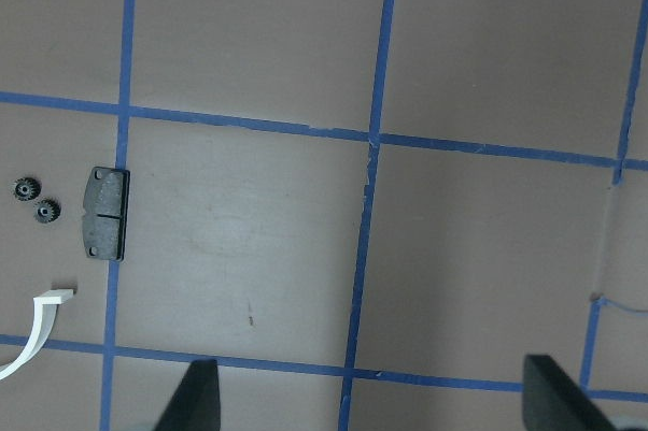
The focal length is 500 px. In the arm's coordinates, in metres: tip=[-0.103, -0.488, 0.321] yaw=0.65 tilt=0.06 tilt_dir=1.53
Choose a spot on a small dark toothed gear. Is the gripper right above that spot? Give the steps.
Small dark toothed gear: pixel (26, 187)
Going straight down, the gripper lands at: (332, 224)
Offset right in the image ≈ -0.292 m
Offset up in the image ≈ 0.044 m
Image right, in the arm's axes = (cos(yaw), sin(yaw)) = (cos(0.65), sin(0.65)) = (0.796, 0.605)
Image up, in the arm's axes = (-sin(yaw), cos(yaw)) = (-0.605, 0.796)
Move = offset right × image right + offset up × image up = -0.292 × (0.796, 0.605) + 0.044 × (-0.605, 0.796) = (-0.259, -0.142) m
New position = tip + move = (-0.103, -0.488) + (-0.259, -0.142) = (-0.362, -0.630) m
Distance to move = √((-0.259)² + (-0.142)²) = 0.295 m
Lined up (within 0.02 m)? 0.295 ≥ 0.02, so no
